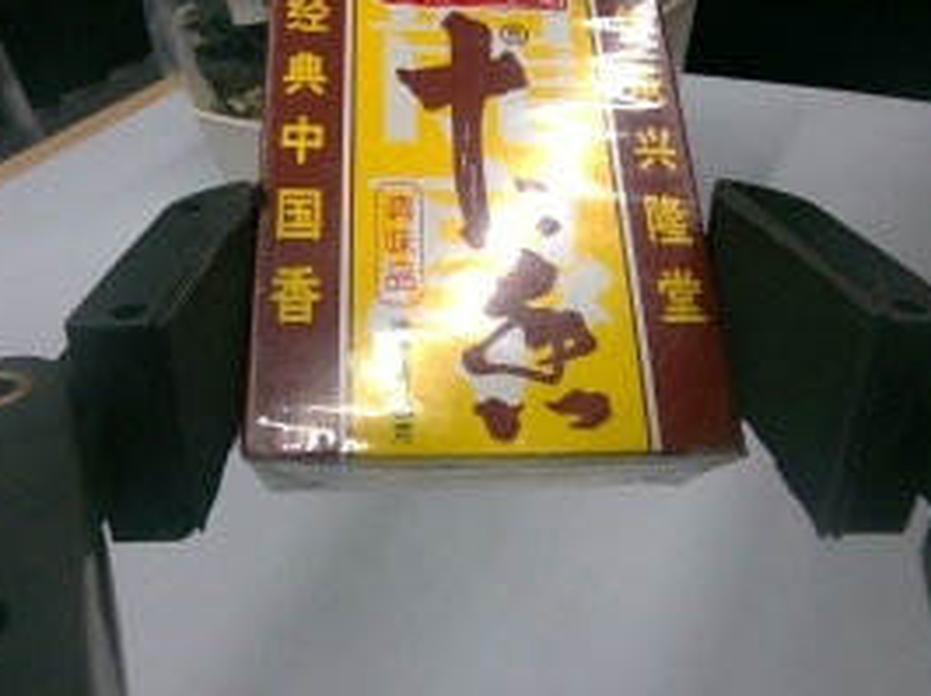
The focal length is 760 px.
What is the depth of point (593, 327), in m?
0.09
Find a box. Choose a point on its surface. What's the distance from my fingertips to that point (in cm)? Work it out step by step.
Where the fingertips would meet: at (470, 244), depth ≈ 10.8 cm
Box: at (484, 320), depth ≈ 8.6 cm
Forward = object depth - fingertip depth = 8.6 - 10.8 = -2.2 cm
Right of the fingertips ≈ 0.1 cm
Down from the fingertips ≈ 0.9 cm
Total distance = √(forward² + right² + down²) = √((-2.2)² + 0.1² + 0.9²) = 2.4 cm
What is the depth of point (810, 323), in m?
0.07
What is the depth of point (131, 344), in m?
0.07
